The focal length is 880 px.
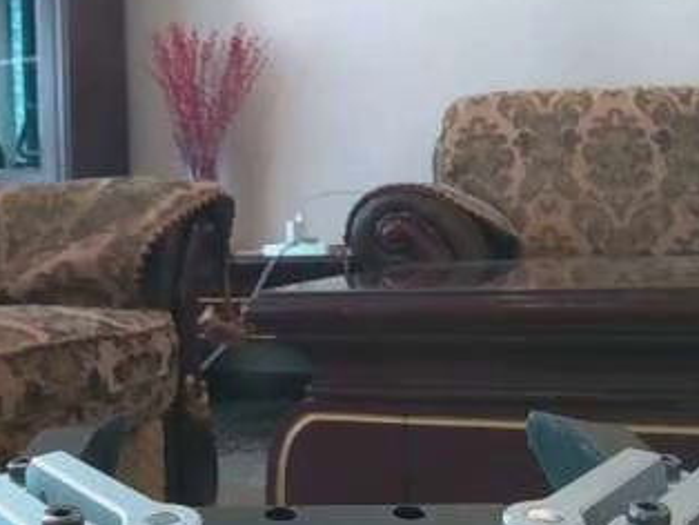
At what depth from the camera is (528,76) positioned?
279.0 centimetres

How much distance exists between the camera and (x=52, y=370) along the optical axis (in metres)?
1.044

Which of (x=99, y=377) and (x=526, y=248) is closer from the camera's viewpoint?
(x=99, y=377)

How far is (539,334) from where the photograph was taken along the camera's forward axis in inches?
26.43

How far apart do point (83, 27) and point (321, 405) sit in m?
2.442

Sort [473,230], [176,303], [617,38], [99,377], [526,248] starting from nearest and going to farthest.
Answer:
[99,377]
[176,303]
[473,230]
[526,248]
[617,38]

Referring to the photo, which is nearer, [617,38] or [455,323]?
[455,323]

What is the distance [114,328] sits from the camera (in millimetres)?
1201

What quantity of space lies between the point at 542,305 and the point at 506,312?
0.086ft

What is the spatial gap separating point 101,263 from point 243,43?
1.727 meters

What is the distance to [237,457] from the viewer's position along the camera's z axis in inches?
85.98

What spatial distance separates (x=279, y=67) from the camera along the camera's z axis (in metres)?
2.985

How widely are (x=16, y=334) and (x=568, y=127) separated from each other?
181.4 centimetres

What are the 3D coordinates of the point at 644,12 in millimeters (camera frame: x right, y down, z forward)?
(891, -762, 2705)

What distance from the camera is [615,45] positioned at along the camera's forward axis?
2726 mm

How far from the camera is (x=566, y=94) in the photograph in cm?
250.4

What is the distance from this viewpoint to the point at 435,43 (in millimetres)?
2858

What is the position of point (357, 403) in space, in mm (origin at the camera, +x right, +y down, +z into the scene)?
(5, 116, 733)

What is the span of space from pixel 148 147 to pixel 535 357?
8.624ft

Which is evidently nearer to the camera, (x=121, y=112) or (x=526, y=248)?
(x=526, y=248)

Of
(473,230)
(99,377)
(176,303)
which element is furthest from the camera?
(473,230)

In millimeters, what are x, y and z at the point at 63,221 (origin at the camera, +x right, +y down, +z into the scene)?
(-513, -74, 1538)

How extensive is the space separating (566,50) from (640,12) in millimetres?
237
